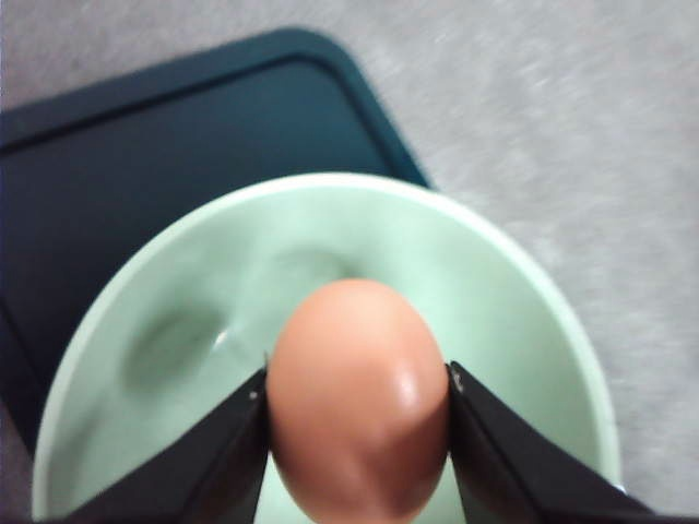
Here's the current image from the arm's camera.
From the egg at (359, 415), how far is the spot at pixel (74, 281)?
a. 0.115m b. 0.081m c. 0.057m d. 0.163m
a. 0.115m
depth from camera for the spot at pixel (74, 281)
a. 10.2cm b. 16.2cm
b. 16.2cm
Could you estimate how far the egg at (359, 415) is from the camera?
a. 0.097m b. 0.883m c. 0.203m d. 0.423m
a. 0.097m
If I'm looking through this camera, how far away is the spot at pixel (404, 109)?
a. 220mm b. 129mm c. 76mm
a. 220mm
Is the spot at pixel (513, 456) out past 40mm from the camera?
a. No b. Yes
b. Yes
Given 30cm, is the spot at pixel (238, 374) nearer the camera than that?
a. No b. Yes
b. Yes
